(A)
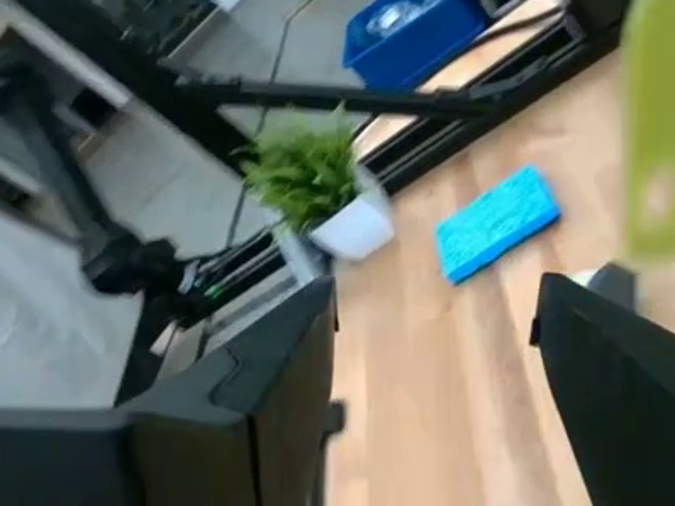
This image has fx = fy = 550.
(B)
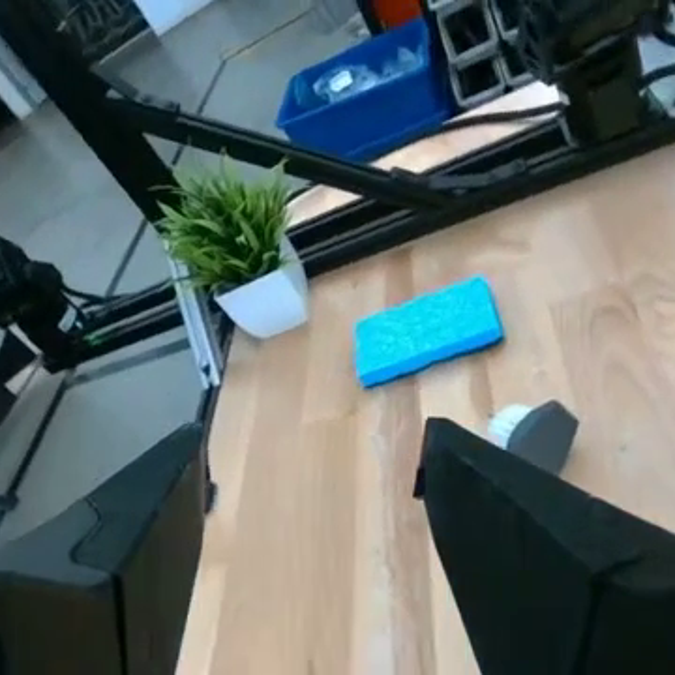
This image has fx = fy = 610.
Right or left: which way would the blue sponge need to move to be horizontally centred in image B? left
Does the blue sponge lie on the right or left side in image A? right
